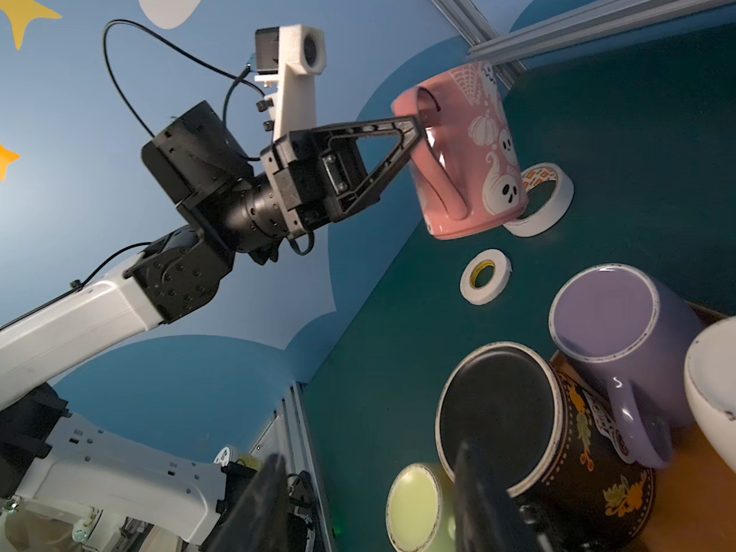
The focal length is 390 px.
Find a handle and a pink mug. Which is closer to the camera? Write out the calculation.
Handle: at (646, 430), depth ≈ 24.7 cm
Pink mug: at (465, 167), depth ≈ 28.2 cm
Depths: 24.7 < 28.2
Answer: handle
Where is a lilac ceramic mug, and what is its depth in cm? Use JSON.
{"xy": [623, 326], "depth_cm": 25.9}
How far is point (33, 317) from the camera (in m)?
0.328
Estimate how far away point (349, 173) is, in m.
0.279
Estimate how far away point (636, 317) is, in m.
0.256
